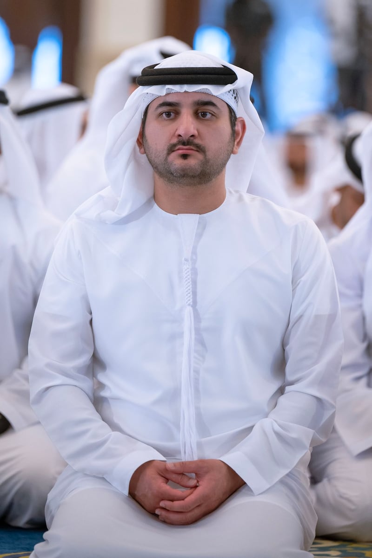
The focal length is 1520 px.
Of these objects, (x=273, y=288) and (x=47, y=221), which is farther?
(x=47, y=221)

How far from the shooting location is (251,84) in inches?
211

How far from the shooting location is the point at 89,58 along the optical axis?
22.9 metres

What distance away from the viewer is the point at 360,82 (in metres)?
24.7

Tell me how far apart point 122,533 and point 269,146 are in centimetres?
1444

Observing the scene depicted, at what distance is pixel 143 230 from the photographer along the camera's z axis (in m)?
5.36

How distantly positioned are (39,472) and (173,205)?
1.20 m

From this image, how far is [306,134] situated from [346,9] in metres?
7.54

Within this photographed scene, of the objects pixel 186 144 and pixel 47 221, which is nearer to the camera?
pixel 186 144

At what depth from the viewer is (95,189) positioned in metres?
9.11

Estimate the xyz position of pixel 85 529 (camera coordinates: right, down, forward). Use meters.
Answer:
(-0.29, 0.73, 4.41)

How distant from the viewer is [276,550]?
14.2ft

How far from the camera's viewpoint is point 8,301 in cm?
652

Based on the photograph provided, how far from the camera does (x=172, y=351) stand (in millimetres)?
5098

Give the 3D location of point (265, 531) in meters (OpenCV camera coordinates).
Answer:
(0.23, 0.73, 4.40)

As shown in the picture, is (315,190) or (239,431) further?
(315,190)

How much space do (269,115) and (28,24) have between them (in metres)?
4.81

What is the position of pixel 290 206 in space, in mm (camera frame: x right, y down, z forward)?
(638, -443, 9250)

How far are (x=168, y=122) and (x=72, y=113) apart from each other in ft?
21.0

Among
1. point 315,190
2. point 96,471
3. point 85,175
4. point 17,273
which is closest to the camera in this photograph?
point 96,471

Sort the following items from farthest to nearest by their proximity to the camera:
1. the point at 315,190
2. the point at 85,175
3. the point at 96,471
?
1. the point at 315,190
2. the point at 85,175
3. the point at 96,471

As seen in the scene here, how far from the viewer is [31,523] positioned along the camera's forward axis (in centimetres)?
576

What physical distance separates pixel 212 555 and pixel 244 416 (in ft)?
2.68
